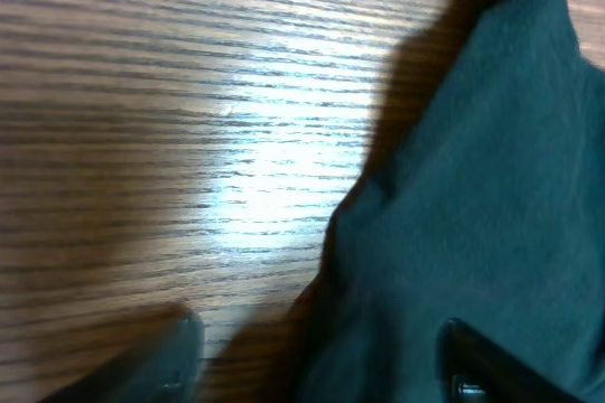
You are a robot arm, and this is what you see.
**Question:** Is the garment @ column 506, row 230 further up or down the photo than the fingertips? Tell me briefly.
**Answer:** In the photo, the garment @ column 506, row 230 appears further up.

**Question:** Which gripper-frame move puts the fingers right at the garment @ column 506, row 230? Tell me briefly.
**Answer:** 6.3 cm to the right, 1.0 cm up and 3.5 cm forward, gripper frame.

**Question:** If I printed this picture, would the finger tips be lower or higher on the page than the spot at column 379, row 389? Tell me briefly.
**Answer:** The finger tips are higher in the picture.

